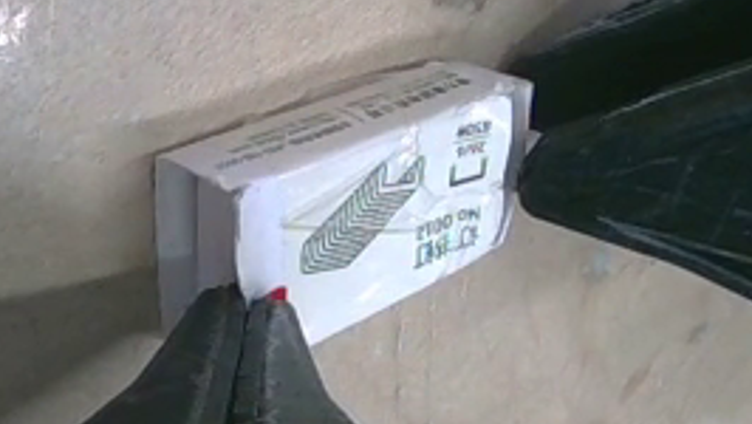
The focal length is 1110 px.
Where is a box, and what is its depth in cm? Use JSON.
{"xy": [360, 193], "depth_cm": 15.2}
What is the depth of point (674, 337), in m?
0.283
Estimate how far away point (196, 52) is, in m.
0.147
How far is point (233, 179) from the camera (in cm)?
13.8
